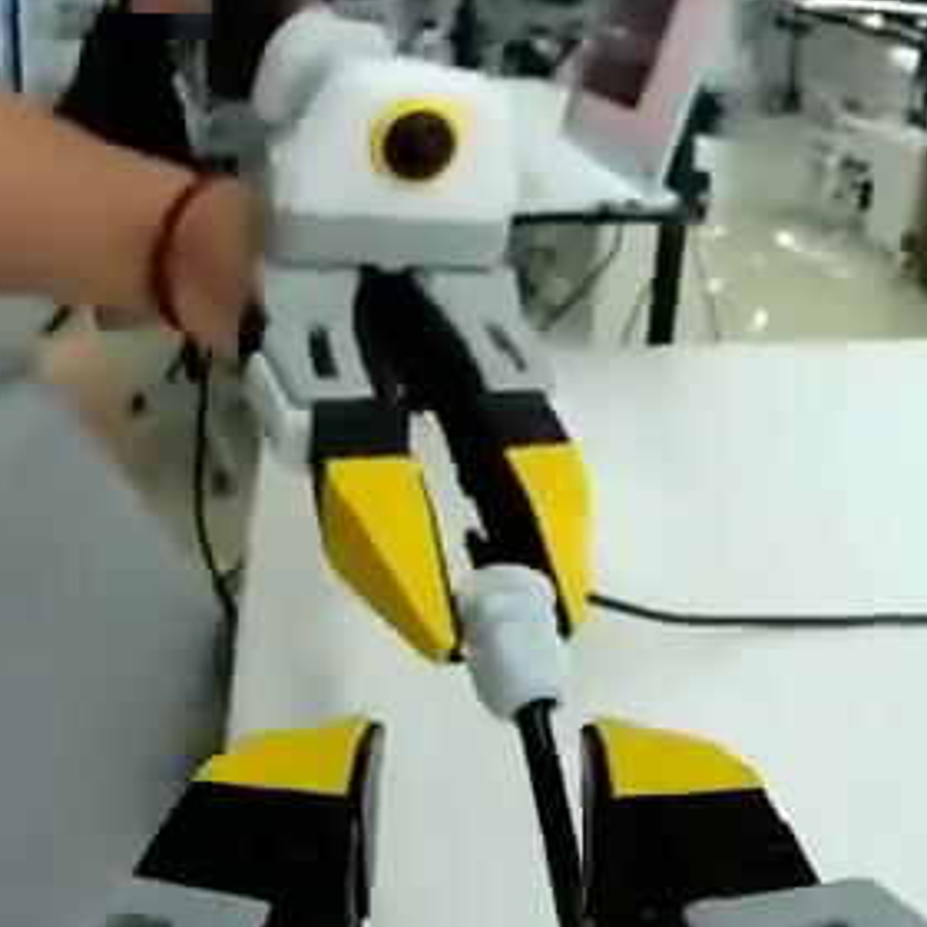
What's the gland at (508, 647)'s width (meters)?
0.020
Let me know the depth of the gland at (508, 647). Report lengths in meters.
0.129
